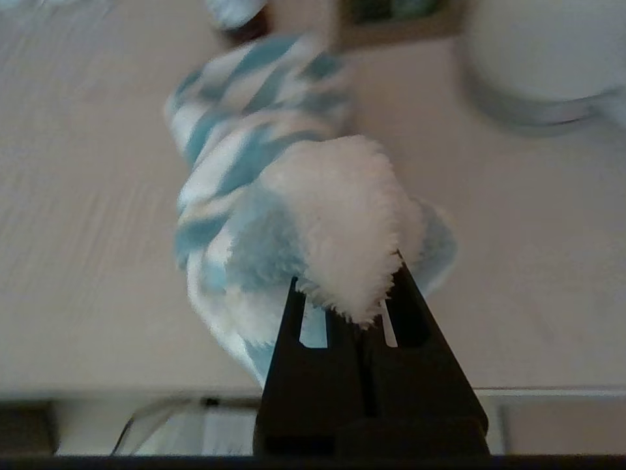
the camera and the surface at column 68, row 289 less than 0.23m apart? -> no
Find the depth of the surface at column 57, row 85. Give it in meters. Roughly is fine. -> 0.54m
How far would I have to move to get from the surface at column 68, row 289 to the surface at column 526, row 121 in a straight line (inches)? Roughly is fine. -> 18in
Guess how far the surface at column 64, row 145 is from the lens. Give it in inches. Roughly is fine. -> 19in
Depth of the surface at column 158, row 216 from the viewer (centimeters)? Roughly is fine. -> 43cm
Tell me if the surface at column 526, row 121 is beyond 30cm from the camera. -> yes
